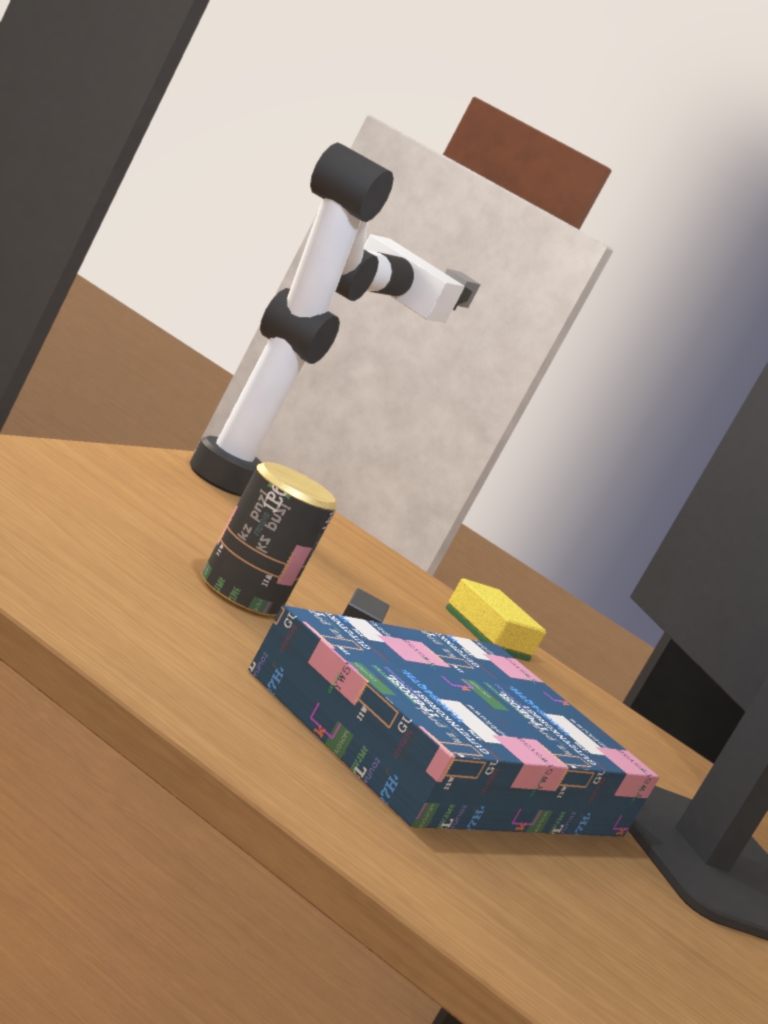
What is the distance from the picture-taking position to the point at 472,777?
116.9 cm

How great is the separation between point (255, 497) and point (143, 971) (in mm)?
1257

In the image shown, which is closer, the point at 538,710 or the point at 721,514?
the point at 538,710

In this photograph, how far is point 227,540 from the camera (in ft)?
4.58

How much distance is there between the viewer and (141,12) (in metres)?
3.38

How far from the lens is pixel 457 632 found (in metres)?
1.67

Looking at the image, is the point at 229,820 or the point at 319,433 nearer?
the point at 229,820

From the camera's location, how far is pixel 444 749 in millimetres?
1146

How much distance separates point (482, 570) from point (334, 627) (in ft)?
15.00

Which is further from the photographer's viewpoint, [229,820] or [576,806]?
[576,806]

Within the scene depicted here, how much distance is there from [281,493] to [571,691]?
1.470 feet

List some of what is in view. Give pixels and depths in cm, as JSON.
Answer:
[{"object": "sponge", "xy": [495, 619], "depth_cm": 167.1}]

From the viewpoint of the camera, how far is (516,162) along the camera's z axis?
457.7cm

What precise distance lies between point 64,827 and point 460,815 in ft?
5.37

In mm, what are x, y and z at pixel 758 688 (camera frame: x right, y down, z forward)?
(311, 147, 1424)

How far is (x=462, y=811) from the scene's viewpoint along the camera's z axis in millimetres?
1183

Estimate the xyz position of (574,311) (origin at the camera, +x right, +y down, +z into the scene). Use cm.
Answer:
(38.8, -40.8, 348.6)

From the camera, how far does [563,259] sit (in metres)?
3.48
